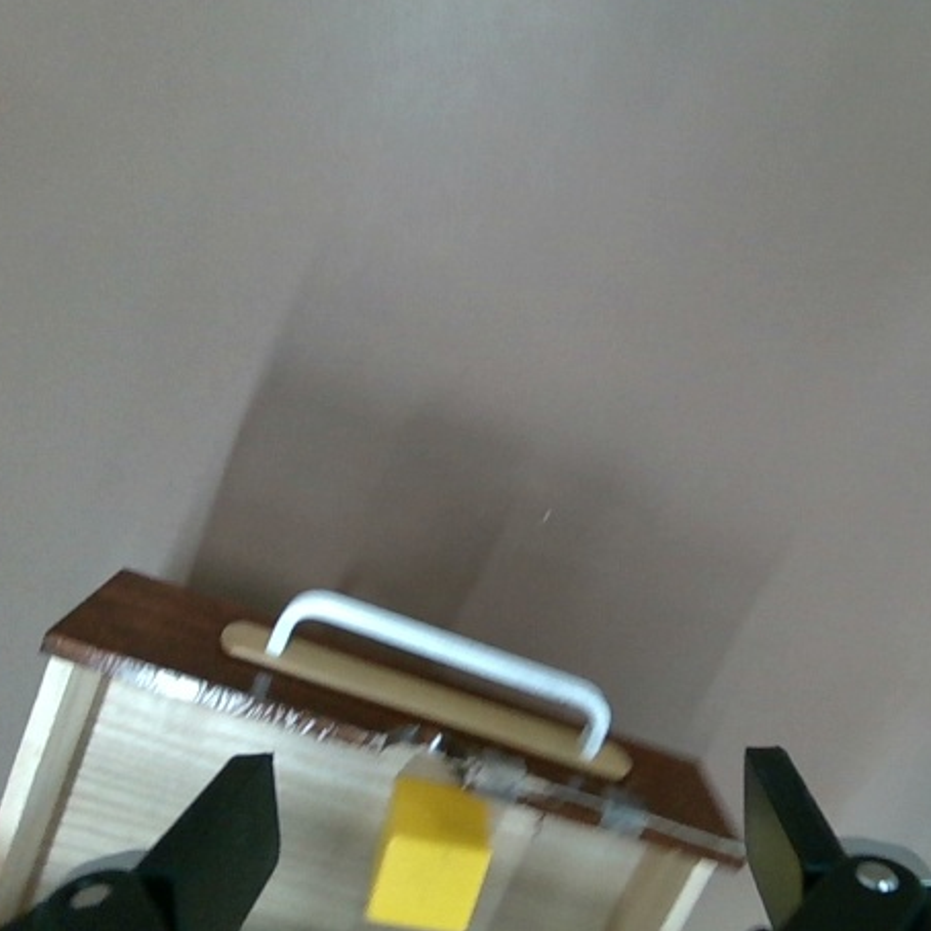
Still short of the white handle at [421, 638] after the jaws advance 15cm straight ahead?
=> yes
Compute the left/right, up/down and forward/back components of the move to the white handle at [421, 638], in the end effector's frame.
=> 5.4cm to the left, 3.8cm down and 20.0cm forward
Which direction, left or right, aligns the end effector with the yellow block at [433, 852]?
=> left
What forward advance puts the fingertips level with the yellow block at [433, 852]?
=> 19.1cm
